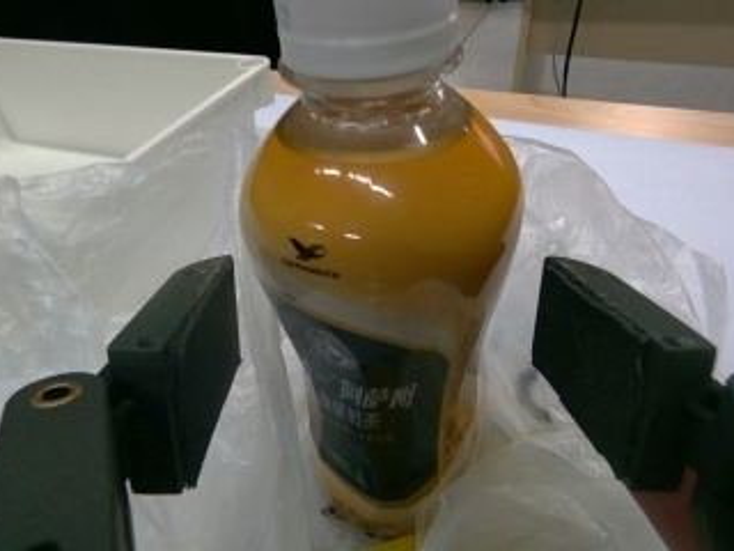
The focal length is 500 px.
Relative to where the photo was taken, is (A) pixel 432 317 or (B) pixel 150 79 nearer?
(A) pixel 432 317

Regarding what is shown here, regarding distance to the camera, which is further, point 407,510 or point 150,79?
point 150,79

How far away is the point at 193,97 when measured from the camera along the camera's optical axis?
0.328 metres

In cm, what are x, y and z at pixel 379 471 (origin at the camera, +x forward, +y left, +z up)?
(13.2, -0.3, -5.2)

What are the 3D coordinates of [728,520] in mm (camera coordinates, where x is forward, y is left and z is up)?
(62, -45, -30)

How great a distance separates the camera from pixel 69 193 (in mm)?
135

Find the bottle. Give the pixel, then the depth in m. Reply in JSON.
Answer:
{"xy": [386, 230], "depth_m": 0.072}

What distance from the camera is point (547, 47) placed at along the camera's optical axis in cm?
136.6

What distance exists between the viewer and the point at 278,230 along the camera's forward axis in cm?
7.7

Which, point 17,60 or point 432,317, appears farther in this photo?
point 17,60

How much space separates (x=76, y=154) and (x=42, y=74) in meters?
0.063

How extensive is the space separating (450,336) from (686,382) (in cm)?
3.6

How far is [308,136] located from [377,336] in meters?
0.035

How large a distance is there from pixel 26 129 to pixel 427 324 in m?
0.461

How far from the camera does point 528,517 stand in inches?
3.69

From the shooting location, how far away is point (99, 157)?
396mm

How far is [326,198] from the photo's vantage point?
0.074 meters

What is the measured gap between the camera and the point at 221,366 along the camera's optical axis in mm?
90

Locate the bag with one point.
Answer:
[21, 276]
